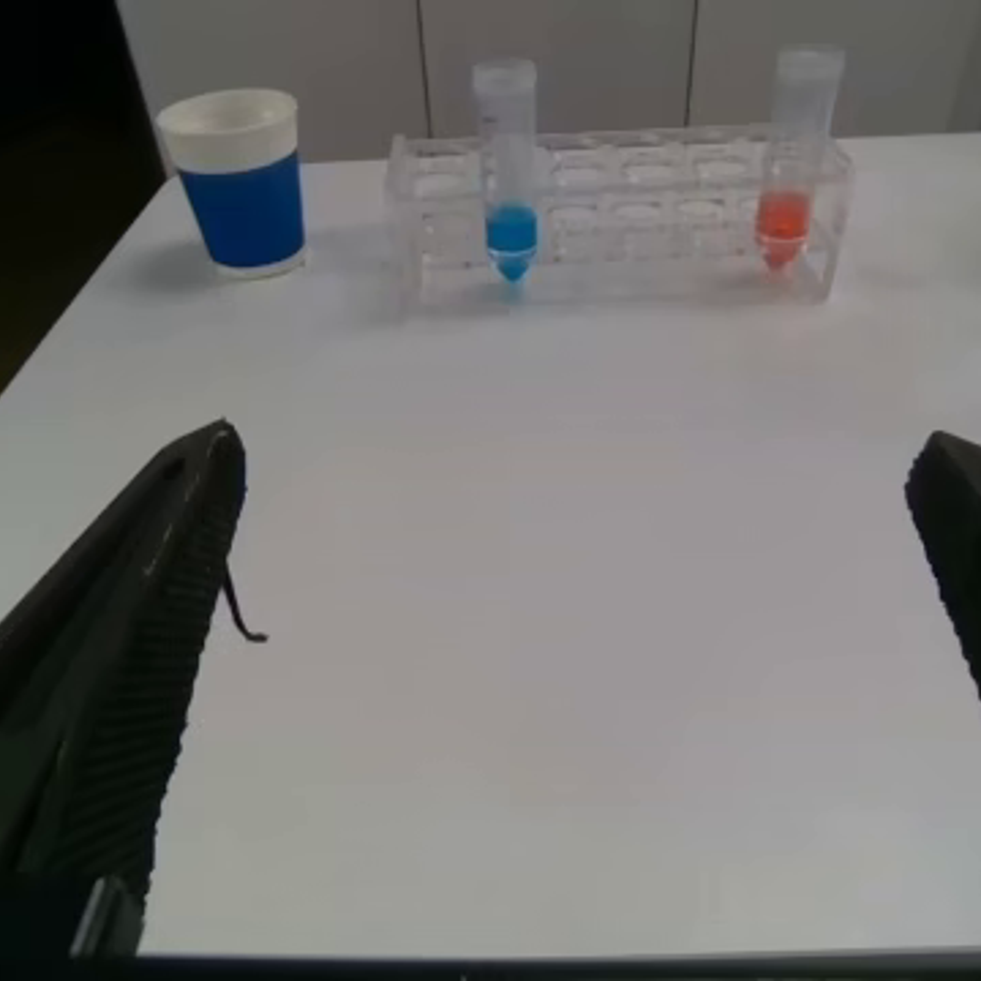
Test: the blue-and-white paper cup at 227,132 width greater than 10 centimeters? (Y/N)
N
